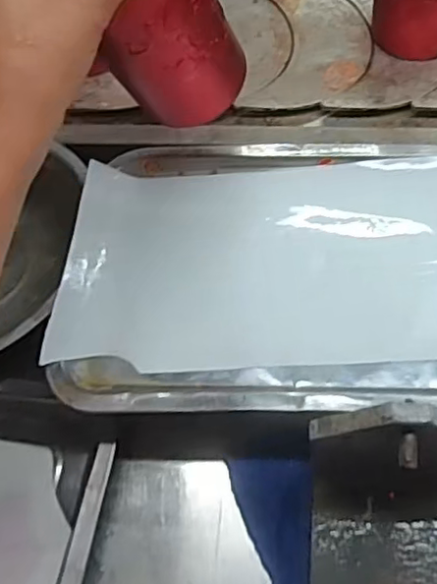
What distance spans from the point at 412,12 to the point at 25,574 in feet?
1.616

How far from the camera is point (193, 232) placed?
17.47 inches

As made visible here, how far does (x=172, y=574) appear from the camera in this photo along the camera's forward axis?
0.415m

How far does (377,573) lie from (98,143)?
1.226 feet

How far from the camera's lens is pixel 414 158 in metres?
0.441

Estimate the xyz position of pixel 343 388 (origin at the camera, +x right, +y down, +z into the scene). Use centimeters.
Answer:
(7.5, 5.6, 37.5)

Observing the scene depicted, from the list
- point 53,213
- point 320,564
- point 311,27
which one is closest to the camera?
point 320,564

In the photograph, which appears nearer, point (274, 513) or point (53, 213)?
point (274, 513)

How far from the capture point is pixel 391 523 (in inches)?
15.09

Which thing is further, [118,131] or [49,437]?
[118,131]

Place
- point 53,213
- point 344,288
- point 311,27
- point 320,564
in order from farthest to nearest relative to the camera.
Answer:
point 311,27
point 53,213
point 344,288
point 320,564

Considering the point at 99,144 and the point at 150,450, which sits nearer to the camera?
the point at 150,450

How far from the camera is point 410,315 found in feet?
1.311

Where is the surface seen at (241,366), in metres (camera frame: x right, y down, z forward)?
(0.016, 0.045, 0.405)

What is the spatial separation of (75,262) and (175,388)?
4.31 inches

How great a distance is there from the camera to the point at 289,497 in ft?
1.324

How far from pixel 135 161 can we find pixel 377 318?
21.7cm

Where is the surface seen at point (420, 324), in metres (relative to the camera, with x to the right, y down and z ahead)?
(0.131, 0.020, 0.395)

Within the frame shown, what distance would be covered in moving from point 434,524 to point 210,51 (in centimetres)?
31.4

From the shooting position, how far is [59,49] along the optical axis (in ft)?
0.884

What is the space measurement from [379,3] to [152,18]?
268 millimetres

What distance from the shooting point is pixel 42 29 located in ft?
0.868

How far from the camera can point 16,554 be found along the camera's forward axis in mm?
419
